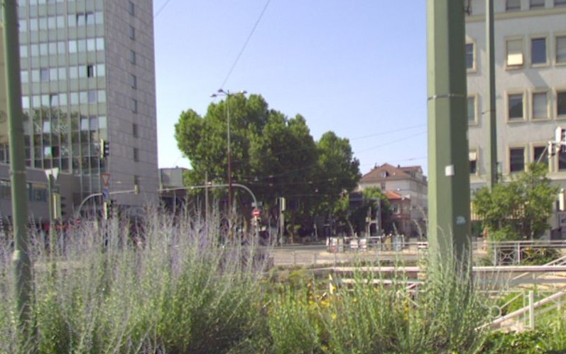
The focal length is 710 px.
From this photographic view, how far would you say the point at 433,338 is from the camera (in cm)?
541

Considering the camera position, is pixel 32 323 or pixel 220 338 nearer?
pixel 32 323

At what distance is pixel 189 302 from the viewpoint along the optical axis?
231 inches

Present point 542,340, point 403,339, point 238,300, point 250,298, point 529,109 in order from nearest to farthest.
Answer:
point 403,339
point 238,300
point 250,298
point 542,340
point 529,109

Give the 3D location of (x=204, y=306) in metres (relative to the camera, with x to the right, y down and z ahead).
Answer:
(-0.65, 1.05, 5.85)

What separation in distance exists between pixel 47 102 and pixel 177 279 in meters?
78.6

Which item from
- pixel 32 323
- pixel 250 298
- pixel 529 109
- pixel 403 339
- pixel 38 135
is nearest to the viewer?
pixel 32 323

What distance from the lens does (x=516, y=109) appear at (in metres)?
54.3

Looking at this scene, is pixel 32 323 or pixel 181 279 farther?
pixel 181 279

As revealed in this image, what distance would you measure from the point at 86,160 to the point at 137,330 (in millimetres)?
75792

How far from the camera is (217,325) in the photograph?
6.06 meters

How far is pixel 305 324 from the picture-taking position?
5825 millimetres

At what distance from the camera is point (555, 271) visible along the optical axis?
26.8 feet

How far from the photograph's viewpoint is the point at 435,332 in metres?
6.04

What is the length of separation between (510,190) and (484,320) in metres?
21.9

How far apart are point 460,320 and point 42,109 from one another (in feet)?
262

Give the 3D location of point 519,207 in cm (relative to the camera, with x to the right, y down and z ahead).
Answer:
(887, 110, 2624)

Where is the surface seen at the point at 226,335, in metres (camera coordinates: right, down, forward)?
(-0.50, 1.40, 6.32)

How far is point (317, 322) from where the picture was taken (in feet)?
19.1

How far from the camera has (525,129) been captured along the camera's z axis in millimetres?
49348

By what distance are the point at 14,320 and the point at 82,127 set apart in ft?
252

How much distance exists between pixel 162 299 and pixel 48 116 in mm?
78265
